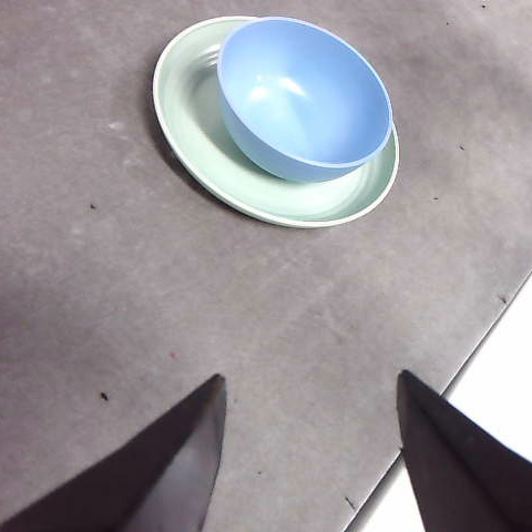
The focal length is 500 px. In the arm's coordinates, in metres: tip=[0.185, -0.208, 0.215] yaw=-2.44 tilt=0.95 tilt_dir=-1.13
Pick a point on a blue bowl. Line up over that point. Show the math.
Blue bowl: pixel (306, 105)
Spot straight below the gripper: (198, 494)
Offset right in the image ~ 0.054 m
Offset up in the image ~ 0.305 m
Image right, in the arm's axes = (cos(yaw), sin(yaw)) = (cos(-2.44), sin(-2.44)) = (-0.764, -0.645)
Image up, in the arm's axes = (-sin(yaw), cos(yaw)) = (0.645, -0.764)
Move = offset right * image right + offset up * image up = 0.054 * (-0.764, -0.645) + 0.305 * (0.645, -0.764) = (0.155, -0.268) m
Target = tip + move = (0.185, -0.208) + (0.155, -0.268) = (0.340, -0.476) m
Length of the move = sqrt(0.155**2 + (-0.268)**2) = 0.310 m
Lined up before the move (within 0.02 m)? 0.310 >= 0.02, so no
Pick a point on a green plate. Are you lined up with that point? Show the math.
Green plate: pixel (185, 85)
Spot straight below the gripper: (198, 494)
Offset right in the image ~ -0.046 m
Offset up in the image ~ 0.281 m
Image right, in the arm's axes = (cos(yaw), sin(yaw)) = (cos(-2.44), sin(-2.44)) = (-0.764, -0.645)
Image up, in the arm's axes = (-sin(yaw), cos(yaw)) = (0.645, -0.764)
Move = offset right * image right + offset up * image up = -0.046 * (-0.764, -0.645) + 0.281 * (0.645, -0.764) = (0.216, -0.185) m
Target = tip + move = (0.185, -0.208) + (0.216, -0.185) = (0.401, -0.393) m
Length of the move = sqrt(0.216**2 + (-0.185)**2) = 0.284 m
Lined up (within 0.02 m)? 0.284 >= 0.02, so no
